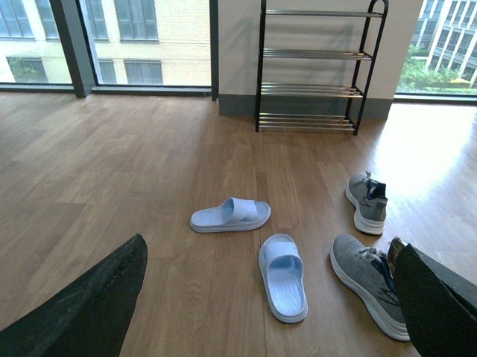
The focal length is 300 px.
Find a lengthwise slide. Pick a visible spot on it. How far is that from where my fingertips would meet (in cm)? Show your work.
Where the fingertips would meet: at (264, 244), depth ≈ 10.2 cm
Lengthwise slide: at (282, 277), depth ≈ 66.7 cm
Forward = object depth − fingertip depth = 66.7 − 10.2 = 56.5 cm
Right of the fingertips ≈ 9.2 cm
Down from the fingertips ≈ 19.3 cm
Straight-line distance = √(forward² + right² + down²) = √(56.5² + 9.2² + 19.3²) = 60.4 cm
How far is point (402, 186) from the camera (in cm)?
103.9
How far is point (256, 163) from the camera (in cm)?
116.8
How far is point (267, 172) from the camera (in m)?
1.108
